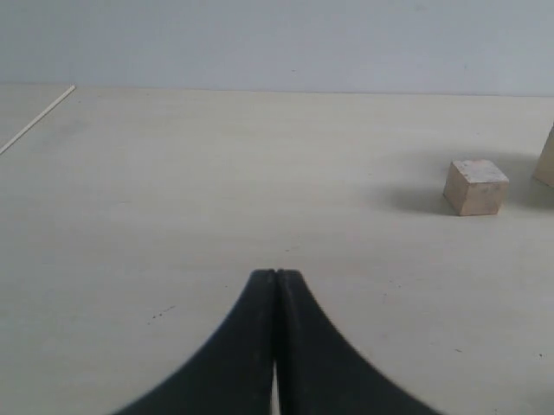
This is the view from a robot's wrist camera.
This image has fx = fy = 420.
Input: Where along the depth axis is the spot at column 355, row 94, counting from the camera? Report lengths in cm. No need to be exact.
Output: 66 cm
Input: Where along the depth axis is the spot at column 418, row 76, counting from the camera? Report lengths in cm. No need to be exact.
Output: 64 cm
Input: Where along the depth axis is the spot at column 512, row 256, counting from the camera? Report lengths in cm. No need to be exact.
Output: 37 cm
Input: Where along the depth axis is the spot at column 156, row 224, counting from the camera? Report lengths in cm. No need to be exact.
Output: 41 cm
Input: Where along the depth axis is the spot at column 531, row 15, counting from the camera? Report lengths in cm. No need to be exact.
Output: 58 cm
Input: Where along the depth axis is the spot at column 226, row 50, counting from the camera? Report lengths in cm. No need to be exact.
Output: 64 cm
